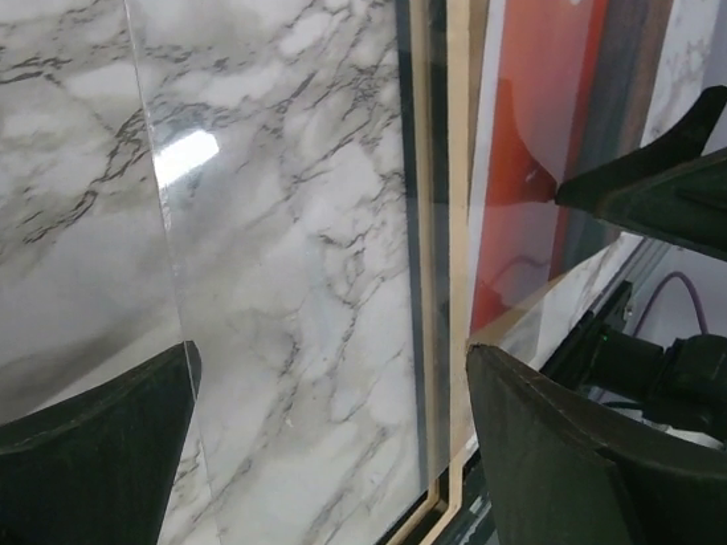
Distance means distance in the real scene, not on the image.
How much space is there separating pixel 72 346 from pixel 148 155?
58mm

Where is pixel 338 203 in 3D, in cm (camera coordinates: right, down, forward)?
(-1.0, -2.7, 20.8)

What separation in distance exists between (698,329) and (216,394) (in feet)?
2.686

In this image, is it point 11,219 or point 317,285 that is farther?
point 317,285

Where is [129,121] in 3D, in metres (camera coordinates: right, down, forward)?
(-0.063, -0.040, 0.139)

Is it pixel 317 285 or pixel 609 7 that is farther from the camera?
pixel 609 7

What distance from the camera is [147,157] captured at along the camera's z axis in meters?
0.145

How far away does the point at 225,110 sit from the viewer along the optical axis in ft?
0.522

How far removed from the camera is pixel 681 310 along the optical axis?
2.563 feet

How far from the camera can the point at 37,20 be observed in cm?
11.8

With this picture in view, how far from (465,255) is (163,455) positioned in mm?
172

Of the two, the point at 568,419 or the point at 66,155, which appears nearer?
the point at 568,419

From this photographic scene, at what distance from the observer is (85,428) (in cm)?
8.5

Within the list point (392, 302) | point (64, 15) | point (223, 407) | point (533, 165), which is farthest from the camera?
point (533, 165)

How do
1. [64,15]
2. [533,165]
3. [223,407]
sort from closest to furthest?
[64,15], [223,407], [533,165]

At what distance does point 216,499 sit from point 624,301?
521 millimetres

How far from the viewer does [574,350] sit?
1.642 feet

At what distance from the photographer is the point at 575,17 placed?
307mm

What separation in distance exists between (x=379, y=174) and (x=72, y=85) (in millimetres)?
122

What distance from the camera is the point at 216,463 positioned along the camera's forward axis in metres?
0.196

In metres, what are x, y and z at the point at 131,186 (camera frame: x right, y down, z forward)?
(-0.064, -0.024, 0.144)

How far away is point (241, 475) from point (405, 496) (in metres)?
0.154

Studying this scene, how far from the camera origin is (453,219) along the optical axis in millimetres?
237
